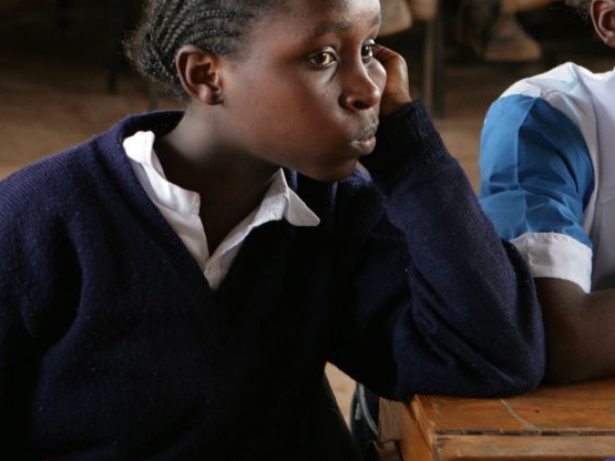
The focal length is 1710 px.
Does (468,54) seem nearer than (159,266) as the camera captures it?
No

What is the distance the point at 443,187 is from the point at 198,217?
0.22m

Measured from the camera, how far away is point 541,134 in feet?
5.78

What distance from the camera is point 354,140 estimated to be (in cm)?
153

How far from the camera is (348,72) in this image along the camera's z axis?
1.53 meters

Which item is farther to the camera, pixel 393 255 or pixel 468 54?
pixel 468 54

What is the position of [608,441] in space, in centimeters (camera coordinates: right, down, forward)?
(25, 17, 146)

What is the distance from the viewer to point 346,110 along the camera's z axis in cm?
152

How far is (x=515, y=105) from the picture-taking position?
1.80 meters

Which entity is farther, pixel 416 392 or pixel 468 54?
pixel 468 54

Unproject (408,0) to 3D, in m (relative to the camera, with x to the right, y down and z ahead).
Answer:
(0.25, -0.57, 4.22)

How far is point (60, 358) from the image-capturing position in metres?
1.51

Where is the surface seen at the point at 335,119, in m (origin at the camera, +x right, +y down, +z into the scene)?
(0.02, -0.10, 1.52)

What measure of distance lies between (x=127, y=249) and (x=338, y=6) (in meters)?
0.29

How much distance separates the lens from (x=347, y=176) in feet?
5.15

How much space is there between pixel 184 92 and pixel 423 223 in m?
0.26

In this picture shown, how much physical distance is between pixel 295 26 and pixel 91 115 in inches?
108

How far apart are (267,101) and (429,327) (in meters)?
0.25

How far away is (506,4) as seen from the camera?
437 centimetres

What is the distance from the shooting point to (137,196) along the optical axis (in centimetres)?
152

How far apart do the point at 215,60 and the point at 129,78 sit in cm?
308
